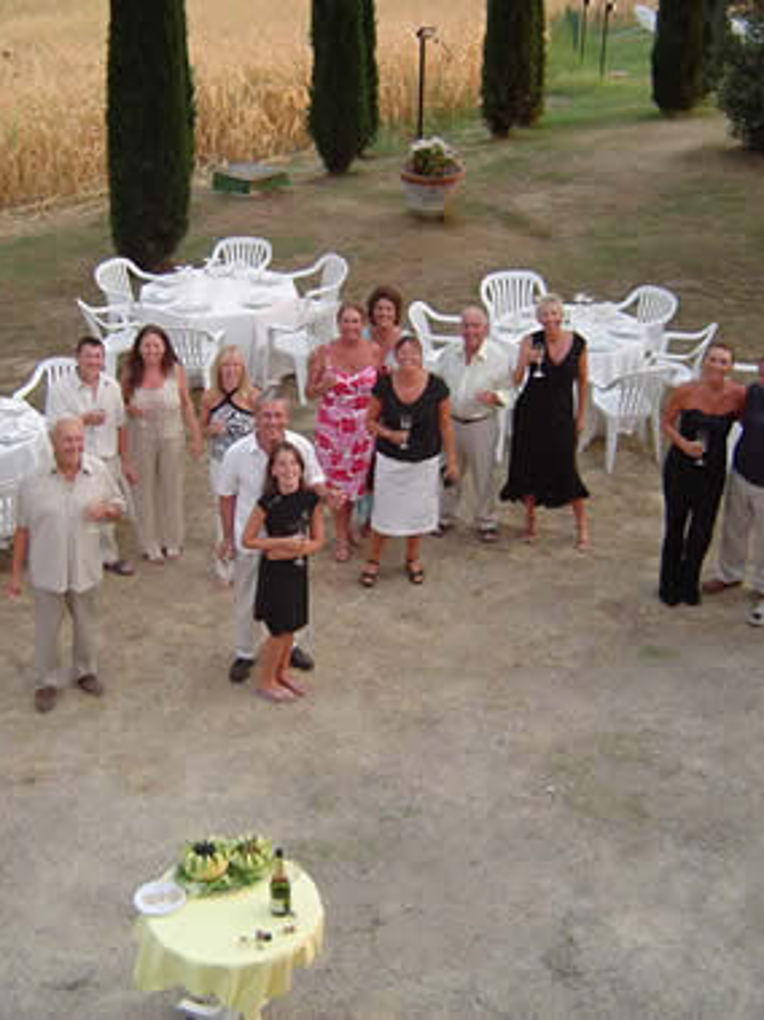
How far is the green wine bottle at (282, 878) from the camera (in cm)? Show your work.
Opposite edges: (280, 847), (281, 917)
True size ~ 24.1 cm
Apparent size = sqrt((281 - 280)**2 + (917 - 847)**2) = 70 px
Focal length ~ 1320 px
Distance from the camera = focal length * true size / apparent size = 1320 * 24.1 / 70 = 454.5 cm
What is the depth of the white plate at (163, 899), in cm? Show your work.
Opposite edges: (132, 897), (186, 897)
True size ~ 19.0 cm
Apparent size = 186 - 132 = 54 px
Distance from the camera = focal length * true size / apparent size = 1320 * 19.0 / 54 = 464.4 cm
